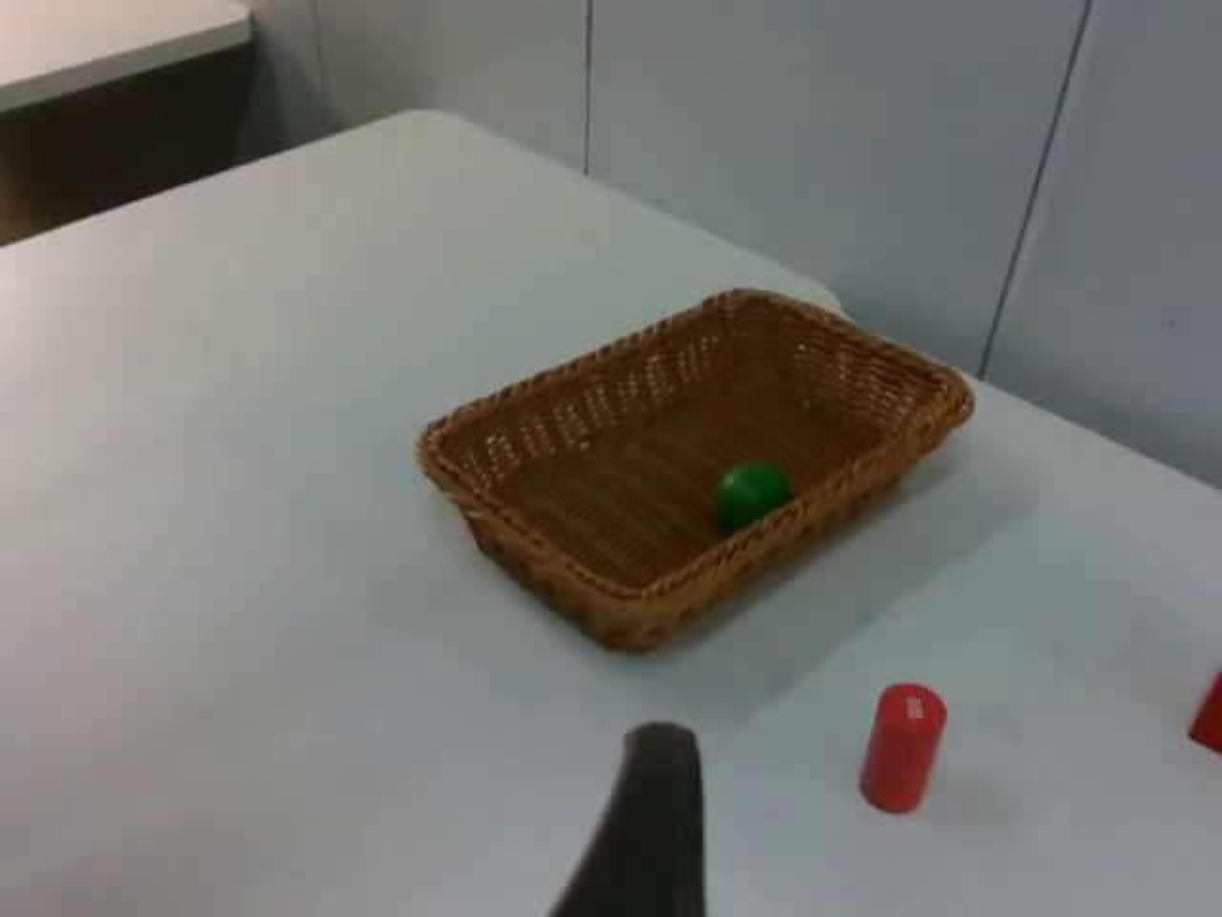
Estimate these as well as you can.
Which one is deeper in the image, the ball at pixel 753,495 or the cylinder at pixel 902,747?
I think the ball.
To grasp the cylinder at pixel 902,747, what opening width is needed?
I'd estimate 2.8 centimeters.
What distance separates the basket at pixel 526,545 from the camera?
The depth is 58.2 centimeters.
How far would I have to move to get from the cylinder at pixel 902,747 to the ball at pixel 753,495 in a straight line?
Around 17.5 centimeters, point to point.
